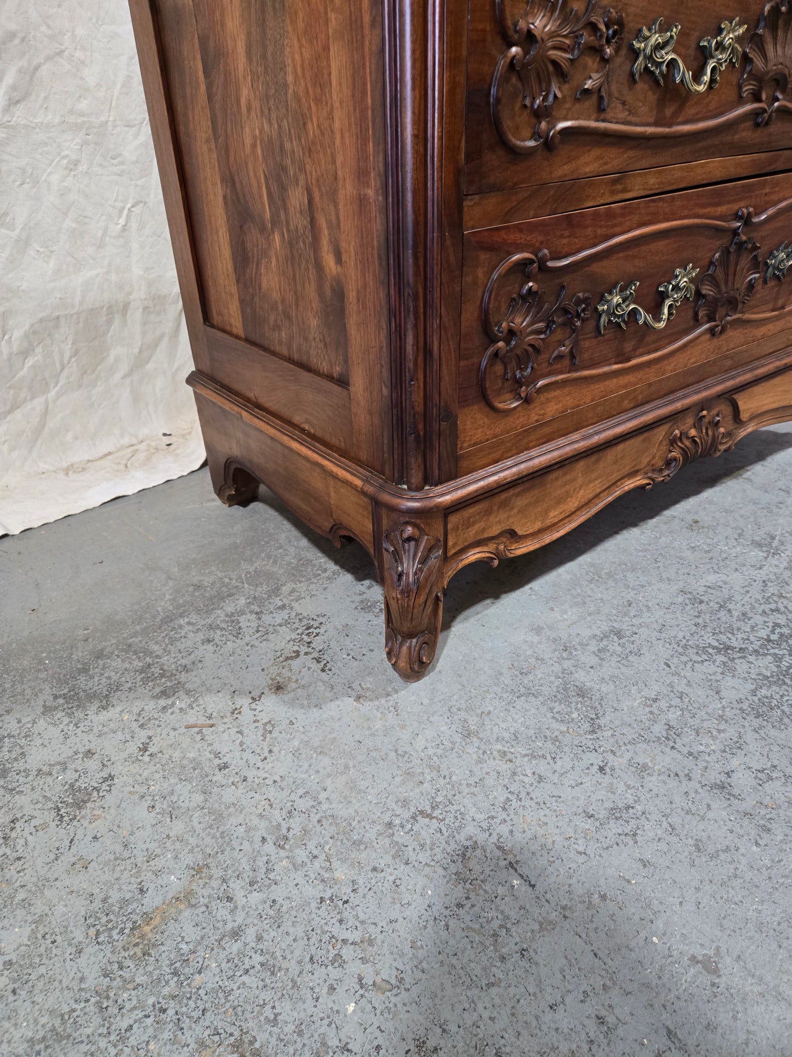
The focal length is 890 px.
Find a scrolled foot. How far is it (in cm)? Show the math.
Location: (412, 597)
Opposite edges: (410, 521), (412, 682)
Apparent size = √((412 - 410)² + (682 - 521)²) = 161 px
Real size ≈ 21.4 cm
Depth = focal length · real size / apparent size = 890 · 21.4 / 161 = 118.3 cm
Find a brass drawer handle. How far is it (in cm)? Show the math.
Location: (671, 61)
Opposite edges: (636, 59), (741, 52)
Apparent size = √((741 - 636)² + (59 - 52)²) = 105 px
Real size ≈ 12.8 cm
Depth = focal length · real size / apparent size = 890 · 12.8 / 105 = 108.5 cm
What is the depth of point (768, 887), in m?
1.00
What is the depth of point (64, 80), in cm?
162.2
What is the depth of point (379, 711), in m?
1.23
